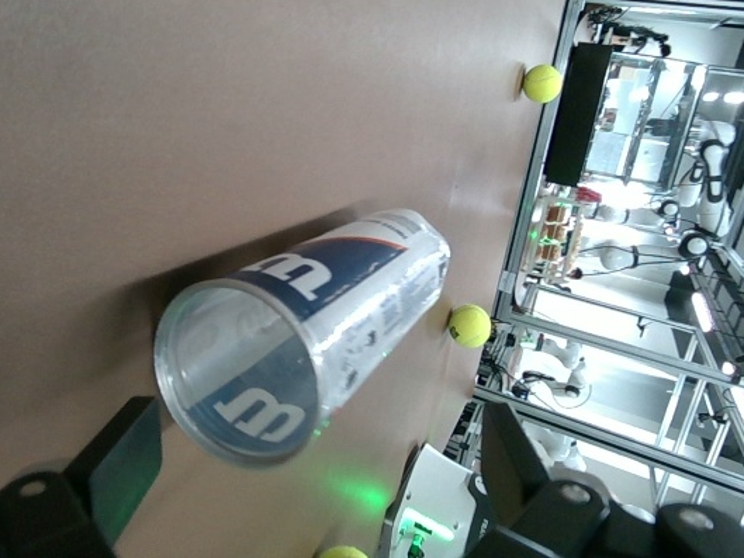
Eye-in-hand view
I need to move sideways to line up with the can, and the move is 2.5 cm left.
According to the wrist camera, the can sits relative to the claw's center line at 0.8 cm up.
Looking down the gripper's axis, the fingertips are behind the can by 6.0 cm.
